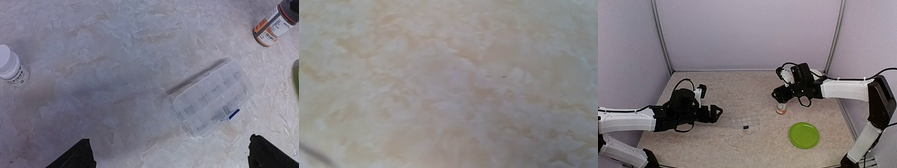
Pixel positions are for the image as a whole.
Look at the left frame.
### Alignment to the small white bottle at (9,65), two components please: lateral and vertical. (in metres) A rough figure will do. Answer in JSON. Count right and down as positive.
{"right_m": -0.17, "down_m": -0.02}

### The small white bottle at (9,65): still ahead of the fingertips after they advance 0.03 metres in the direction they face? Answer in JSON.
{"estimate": true}

